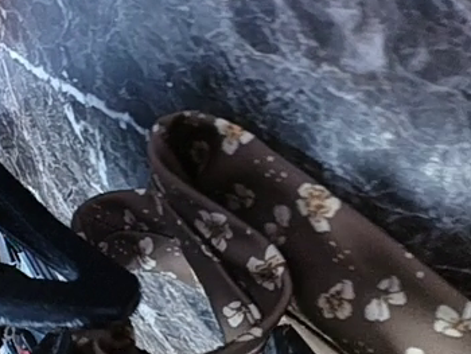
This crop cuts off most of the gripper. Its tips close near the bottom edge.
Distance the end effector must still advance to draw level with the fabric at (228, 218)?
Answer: 0.02 m from the fingertips.
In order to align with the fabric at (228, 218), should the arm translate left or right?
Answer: Pretty sure it's right.
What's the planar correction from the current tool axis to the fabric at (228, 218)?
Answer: You'd move 0.01 m to the right and 0.02 m up.
